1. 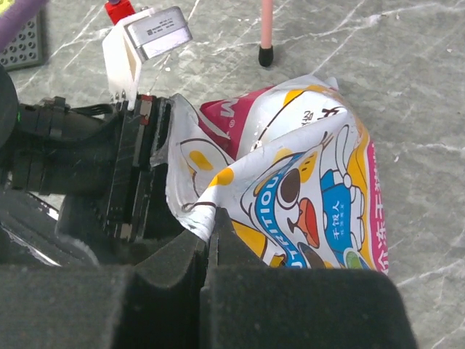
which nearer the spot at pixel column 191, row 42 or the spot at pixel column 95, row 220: The spot at pixel column 95, row 220
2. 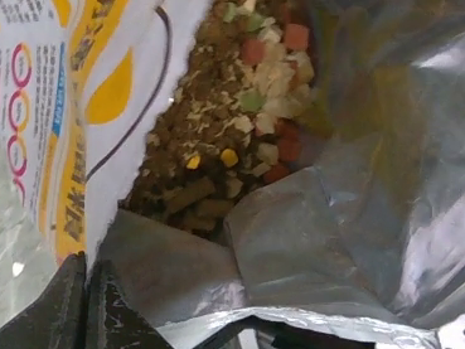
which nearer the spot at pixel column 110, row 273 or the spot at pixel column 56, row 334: The spot at pixel column 56, row 334
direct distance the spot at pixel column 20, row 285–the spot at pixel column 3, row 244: 3 cm
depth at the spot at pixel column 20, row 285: 36 cm
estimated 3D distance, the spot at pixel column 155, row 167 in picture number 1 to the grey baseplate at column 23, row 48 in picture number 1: 40 cm
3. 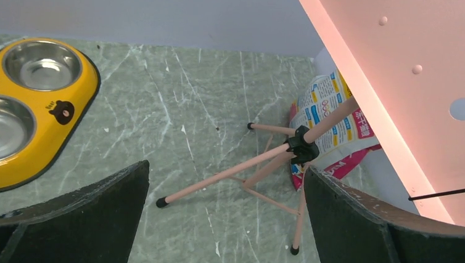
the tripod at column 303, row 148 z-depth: 44 cm
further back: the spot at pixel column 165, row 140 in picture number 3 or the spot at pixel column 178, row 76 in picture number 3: The spot at pixel column 178, row 76 in picture number 3
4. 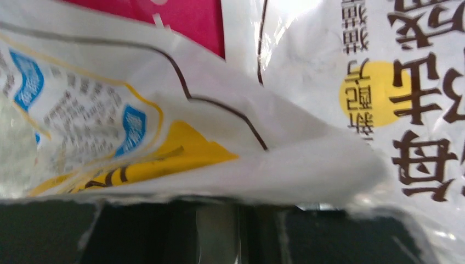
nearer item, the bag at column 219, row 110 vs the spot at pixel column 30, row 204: The spot at pixel column 30, row 204
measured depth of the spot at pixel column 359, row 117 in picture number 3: 59 cm
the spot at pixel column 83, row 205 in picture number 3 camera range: 9 cm
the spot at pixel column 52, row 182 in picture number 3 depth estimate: 51 cm
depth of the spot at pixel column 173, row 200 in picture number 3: 55 cm
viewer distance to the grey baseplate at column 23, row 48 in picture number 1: 45 cm
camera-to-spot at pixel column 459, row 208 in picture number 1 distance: 39 cm
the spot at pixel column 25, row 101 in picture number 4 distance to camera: 17 cm
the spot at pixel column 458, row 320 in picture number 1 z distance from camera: 38 cm
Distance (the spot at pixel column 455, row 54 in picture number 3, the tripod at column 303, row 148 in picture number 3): 25 cm
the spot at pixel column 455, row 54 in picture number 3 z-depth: 23 cm
